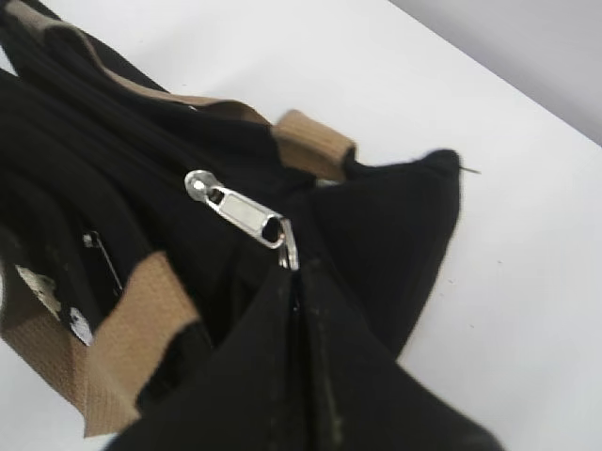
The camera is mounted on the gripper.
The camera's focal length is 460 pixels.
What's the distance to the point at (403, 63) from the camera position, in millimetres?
Roughly 375 mm.
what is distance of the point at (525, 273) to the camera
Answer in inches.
About 12.1 in from the camera.
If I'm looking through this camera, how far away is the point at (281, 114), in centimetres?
Estimated at 36.6 cm.
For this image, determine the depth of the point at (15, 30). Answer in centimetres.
Depth: 17.8 cm.
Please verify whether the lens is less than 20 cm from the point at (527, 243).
no
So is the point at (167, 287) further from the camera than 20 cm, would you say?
no
